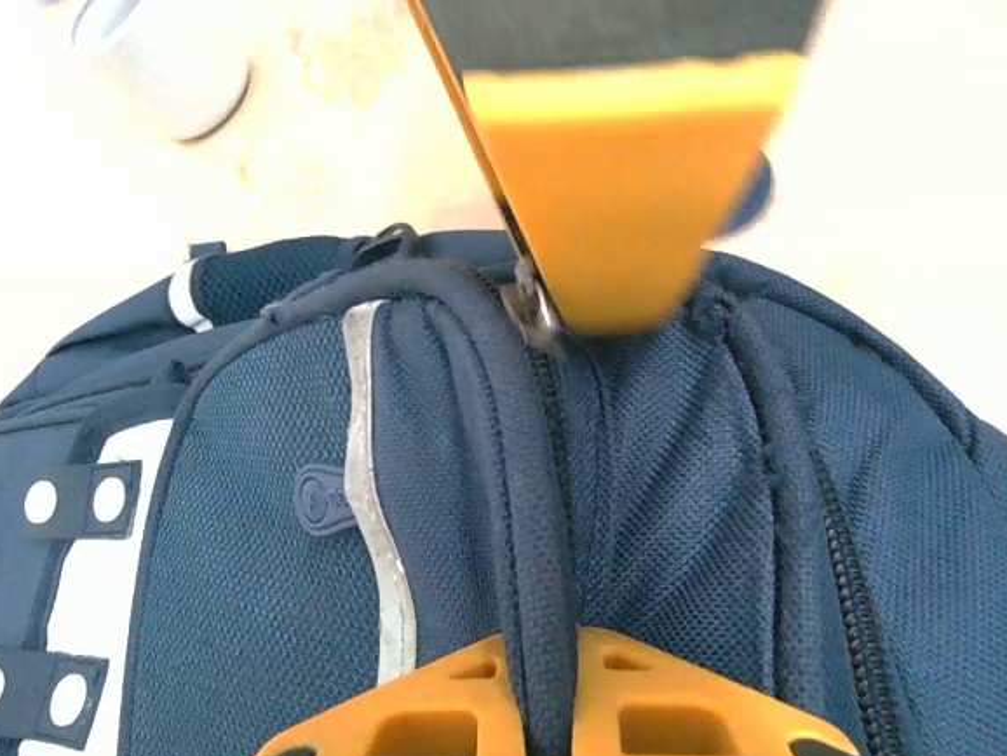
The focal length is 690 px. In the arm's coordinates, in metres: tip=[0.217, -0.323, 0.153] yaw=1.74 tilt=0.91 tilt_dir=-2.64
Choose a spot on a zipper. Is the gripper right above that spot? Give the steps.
Zipper: pixel (878, 706)
Where the gripper would land: (729, 686)
Offset right in the picture ≈ 0.040 m
Offset up in the picture ≈ -0.005 m
Picture right, in the arm's axes = (cos(yaw), sin(yaw)) = (cos(1.74), sin(1.74)) = (-0.168, 0.986)
Picture up, in the arm's axes = (-sin(yaw), cos(yaw)) = (-0.986, -0.168)
Move = offset right * picture right + offset up * picture up = 0.040 * (-0.168, 0.986) + (-0.005) * (-0.986, -0.168) = (-0.002, 0.040) m
Target = tip + move = (0.217, -0.323) + (-0.002, 0.040) = (0.215, -0.283) m
Length of the move = sqrt((-0.002)^2 + 0.040^2) = 0.040 m
Lined up (within 0.02 m)? 0.040 >= 0.02, so no
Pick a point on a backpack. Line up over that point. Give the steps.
Backpack: pixel (300, 474)
Where the gripper would land: (729, 686)
Offset right in the picture ≈ -0.059 m
Offset up in the picture ≈ 0.037 m
Picture right, in the arm's axes = (cos(yaw), sin(yaw)) = (cos(1.74), sin(1.74)) = (-0.168, 0.986)
Picture up, in the arm's axes = (-sin(yaw), cos(yaw)) = (-0.986, -0.168)
Move = offset right * picture right + offset up * picture up = -0.059 * (-0.168, 0.986) + 0.037 * (-0.986, -0.168) = (-0.027, -0.064) m
Target = tip + move = (0.217, -0.323) + (-0.027, -0.064) = (0.190, -0.387) m
Length of the move = sqrt((-0.027)^2 + (-0.064)^2) = 0.069 m
Lined up before moving (within 0.02 m)? 0.069 >= 0.02, so no
